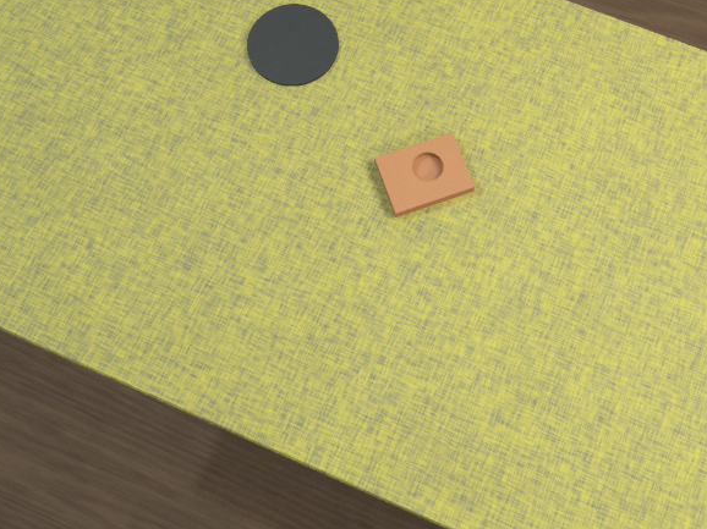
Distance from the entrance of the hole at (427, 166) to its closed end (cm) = 0.8
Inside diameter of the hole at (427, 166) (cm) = 3.2
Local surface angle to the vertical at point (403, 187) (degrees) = 90
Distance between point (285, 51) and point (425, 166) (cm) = 19.9
